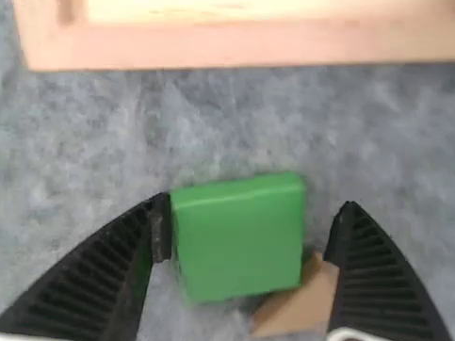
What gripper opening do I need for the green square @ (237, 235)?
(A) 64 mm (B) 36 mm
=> B
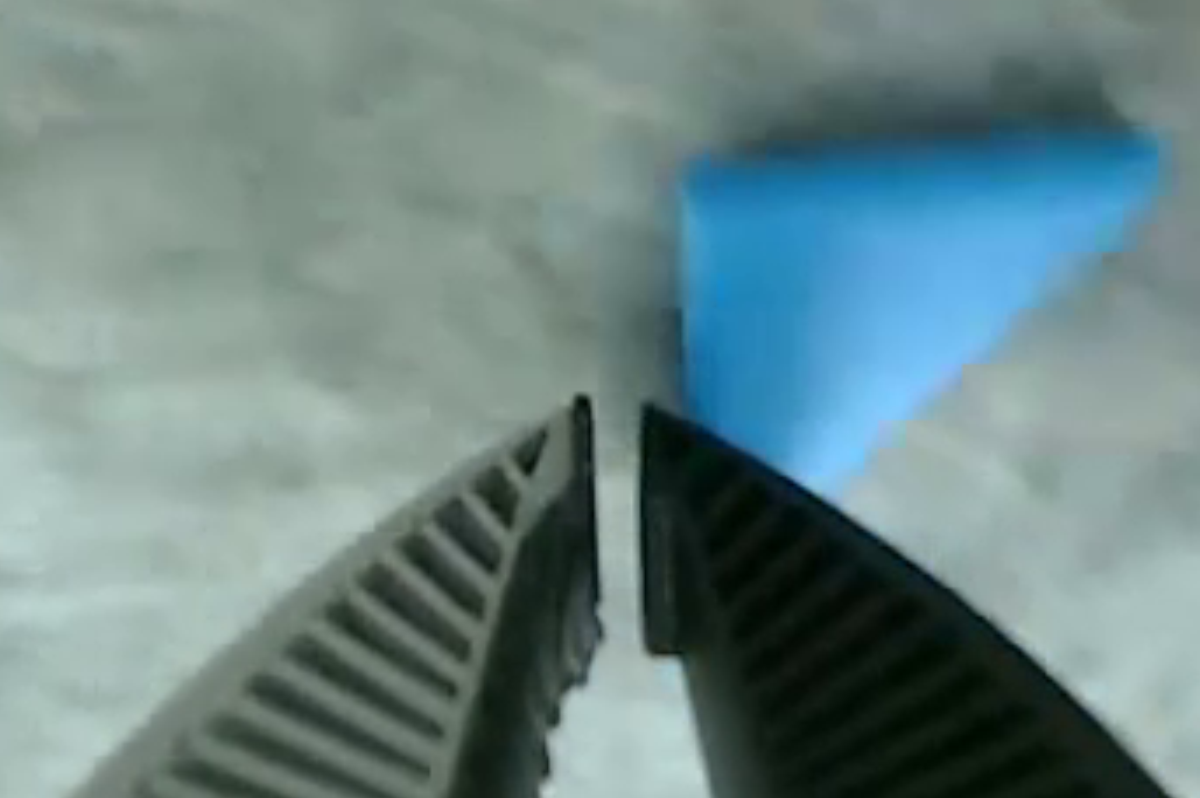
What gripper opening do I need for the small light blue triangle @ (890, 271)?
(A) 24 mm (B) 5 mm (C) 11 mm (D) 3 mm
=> A
